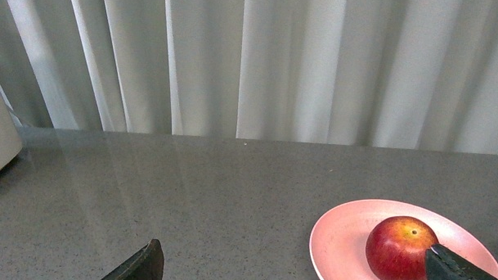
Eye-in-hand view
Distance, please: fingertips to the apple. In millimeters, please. 291mm
